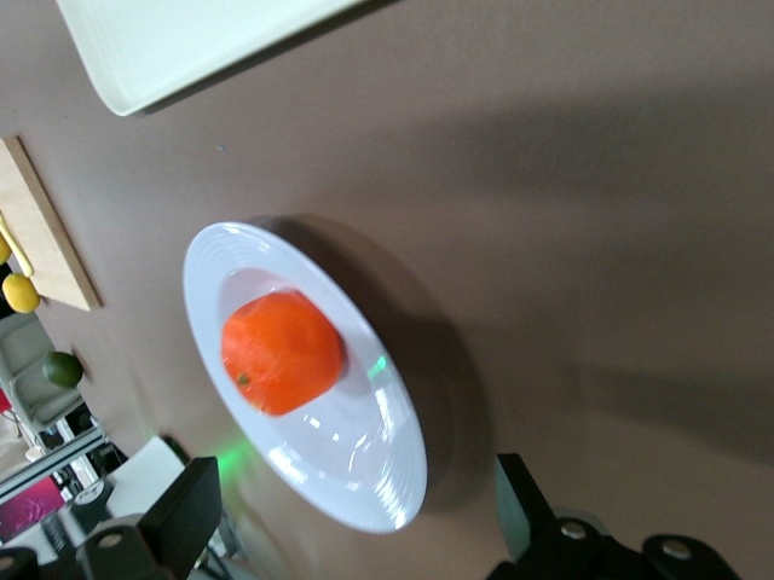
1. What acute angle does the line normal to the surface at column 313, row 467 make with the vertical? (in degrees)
18
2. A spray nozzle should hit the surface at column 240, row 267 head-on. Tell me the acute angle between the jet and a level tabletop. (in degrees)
68
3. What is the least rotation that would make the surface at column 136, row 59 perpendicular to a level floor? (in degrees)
87
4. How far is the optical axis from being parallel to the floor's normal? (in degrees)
49
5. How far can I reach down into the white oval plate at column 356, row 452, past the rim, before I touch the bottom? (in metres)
0.022
